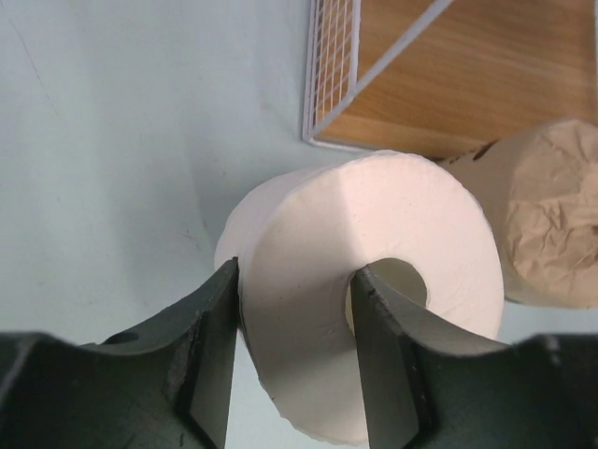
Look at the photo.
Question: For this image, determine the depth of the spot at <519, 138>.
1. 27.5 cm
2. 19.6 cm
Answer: 2

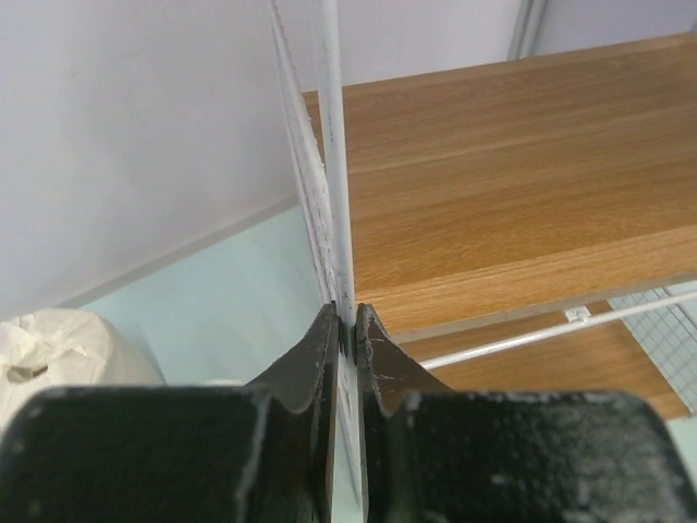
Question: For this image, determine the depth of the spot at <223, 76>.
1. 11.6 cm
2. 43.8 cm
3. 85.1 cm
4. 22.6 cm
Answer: 2

